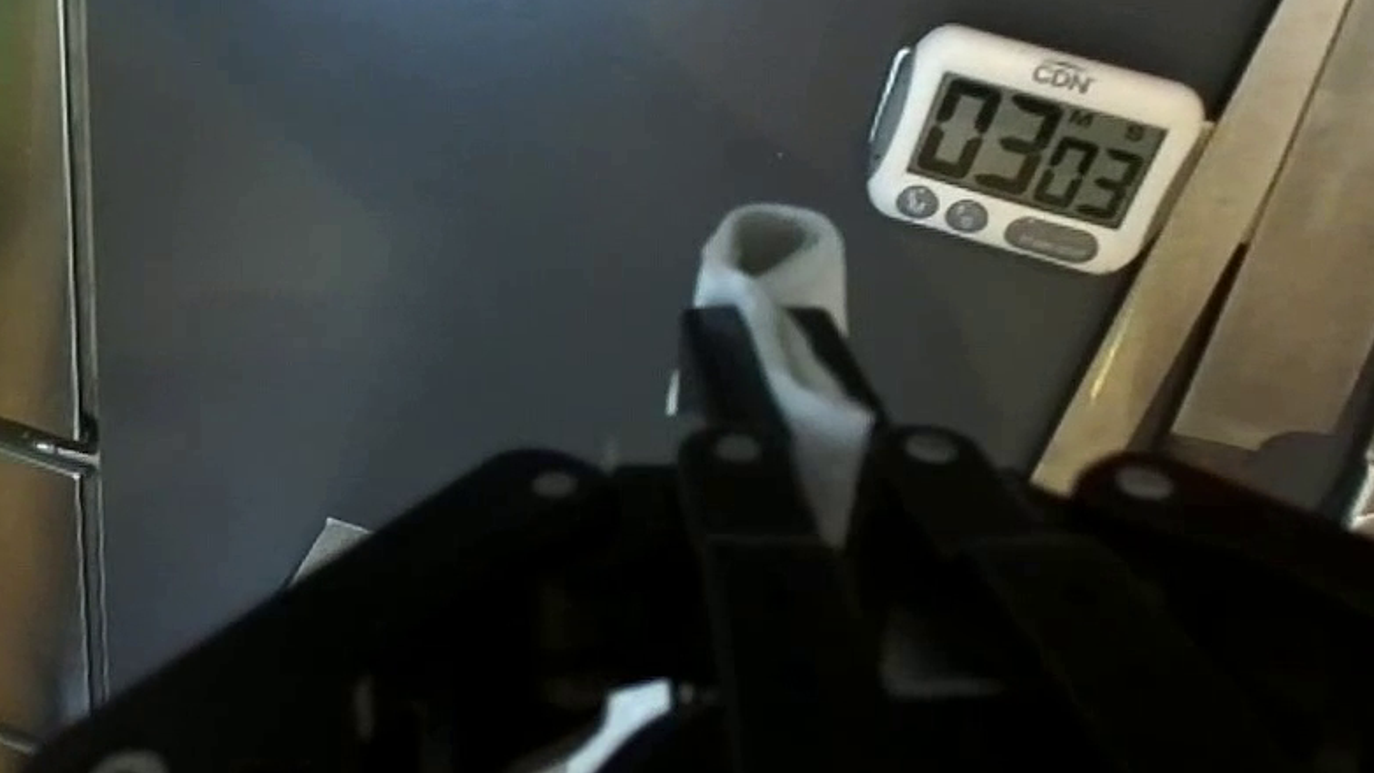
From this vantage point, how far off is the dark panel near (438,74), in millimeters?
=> Looks like 444 mm.
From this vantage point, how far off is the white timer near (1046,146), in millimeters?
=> Looks like 372 mm.
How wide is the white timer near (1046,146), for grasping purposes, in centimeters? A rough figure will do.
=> I'd say 8 cm.
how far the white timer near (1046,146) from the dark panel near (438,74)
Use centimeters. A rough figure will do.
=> Roughly 20 cm in a straight line.
